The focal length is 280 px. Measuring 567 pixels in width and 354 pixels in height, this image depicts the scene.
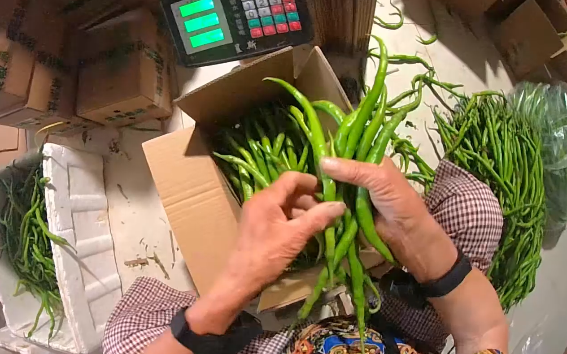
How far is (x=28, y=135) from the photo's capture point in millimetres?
767

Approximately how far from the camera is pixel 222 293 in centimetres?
22.6

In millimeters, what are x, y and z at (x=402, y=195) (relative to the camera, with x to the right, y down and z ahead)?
(114, 14, 245)

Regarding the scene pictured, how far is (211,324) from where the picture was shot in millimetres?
222

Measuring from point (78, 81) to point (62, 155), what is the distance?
20.7cm

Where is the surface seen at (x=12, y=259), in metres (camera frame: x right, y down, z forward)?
(-0.823, 0.232, 0.505)

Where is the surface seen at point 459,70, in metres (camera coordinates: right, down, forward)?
(0.597, -0.361, 0.723)

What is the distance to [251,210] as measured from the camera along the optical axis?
24.9cm

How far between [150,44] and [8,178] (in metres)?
0.568

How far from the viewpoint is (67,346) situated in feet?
1.503

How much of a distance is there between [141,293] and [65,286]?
0.305 m

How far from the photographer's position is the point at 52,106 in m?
0.487

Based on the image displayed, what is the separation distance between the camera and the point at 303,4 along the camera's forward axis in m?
0.405

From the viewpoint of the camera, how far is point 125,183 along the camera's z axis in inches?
29.04

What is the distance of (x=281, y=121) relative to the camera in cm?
47.0

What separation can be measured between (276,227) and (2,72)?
0.624 metres
